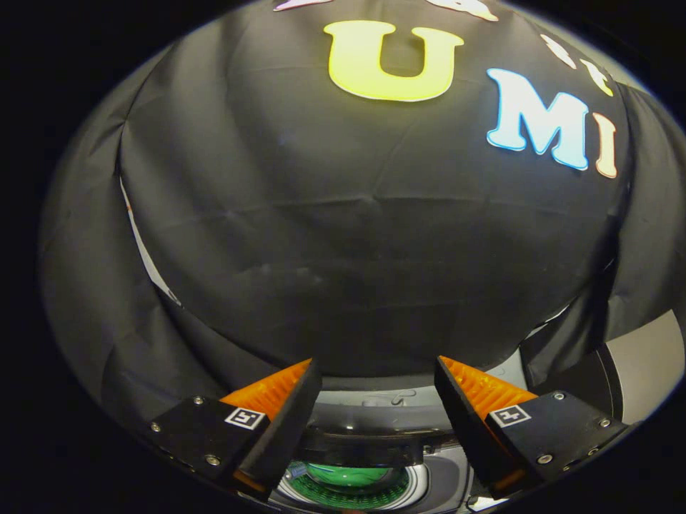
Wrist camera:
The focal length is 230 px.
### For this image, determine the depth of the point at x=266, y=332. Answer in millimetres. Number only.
689

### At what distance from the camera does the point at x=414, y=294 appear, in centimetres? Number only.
67.0

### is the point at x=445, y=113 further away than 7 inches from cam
Yes.

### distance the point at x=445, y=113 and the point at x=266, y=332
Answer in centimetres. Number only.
84.9

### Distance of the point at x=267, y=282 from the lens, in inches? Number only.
23.5

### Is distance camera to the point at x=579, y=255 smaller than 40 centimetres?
No.

